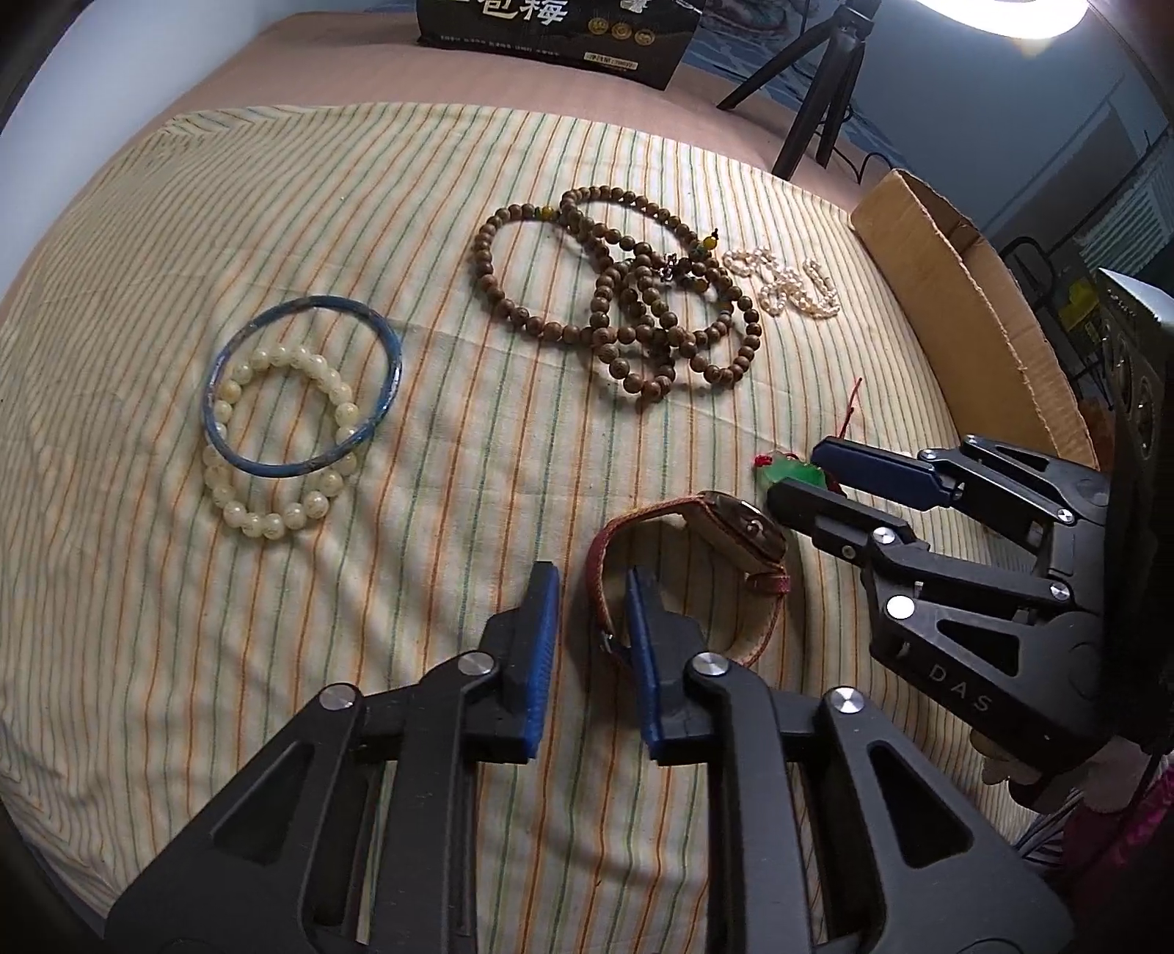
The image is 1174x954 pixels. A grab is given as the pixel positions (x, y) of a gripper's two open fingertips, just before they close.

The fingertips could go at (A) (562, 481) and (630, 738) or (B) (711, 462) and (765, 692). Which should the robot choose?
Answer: B

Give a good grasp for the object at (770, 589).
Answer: [[701, 610], [718, 467]]

